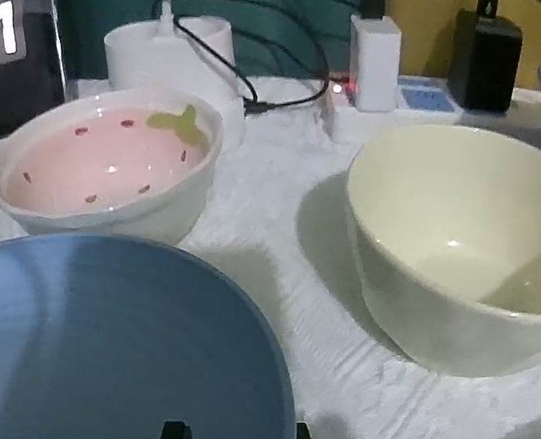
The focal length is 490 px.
Using depth, how far is the cream-coloured round bowl at [479, 249] from the black power adapter at [483, 58]? Use a full sentence.
A string stretched from the cream-coloured round bowl at [479, 249] to the black power adapter at [483, 58] would measure 146mm.
How far back from the lens is the black power adapter at [483, 58]? Use a full sentence.
The black power adapter at [483, 58] appears at a camera distance of 302mm.
Estimate the extra distance from the camera to the white charger at [375, 58] compared with the white quilted worktop at [399, 417]. Use a full sentence.
The white charger at [375, 58] is more remote from the camera than the white quilted worktop at [399, 417] by 120mm.
depth of the spot at pixel [341, 338]
Use a full sentence.
The depth at the spot at pixel [341, 338] is 209mm.
